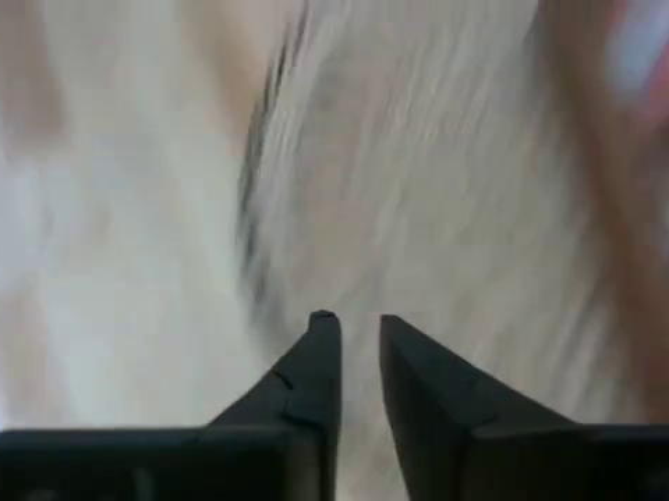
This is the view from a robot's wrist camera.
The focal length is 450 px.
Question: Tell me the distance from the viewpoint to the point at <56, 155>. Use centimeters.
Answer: roughly 26.9 centimeters

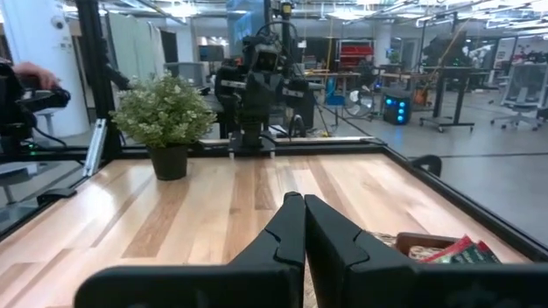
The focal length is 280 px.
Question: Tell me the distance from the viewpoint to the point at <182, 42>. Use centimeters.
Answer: roughly 404.2 centimeters

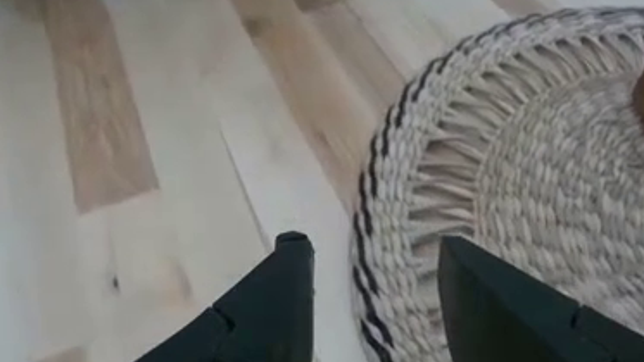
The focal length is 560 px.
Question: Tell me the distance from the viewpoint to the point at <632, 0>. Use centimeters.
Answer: roughly 39.6 centimeters

